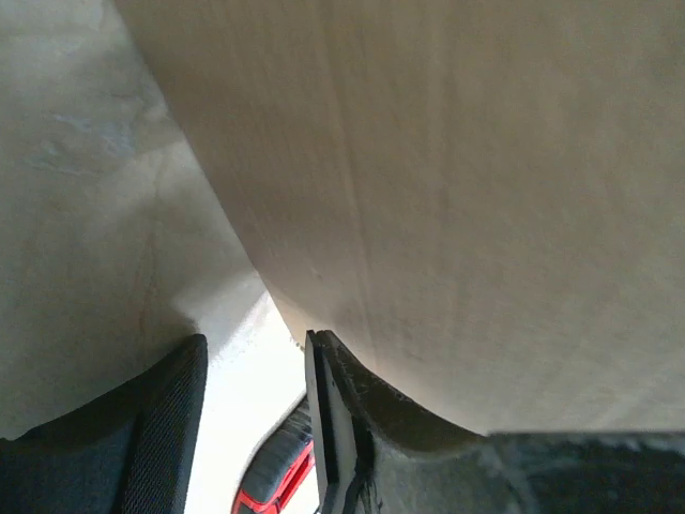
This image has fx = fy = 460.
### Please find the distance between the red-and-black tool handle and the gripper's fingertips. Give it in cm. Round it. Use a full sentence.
The distance separating the red-and-black tool handle from the fingertips is 10cm.

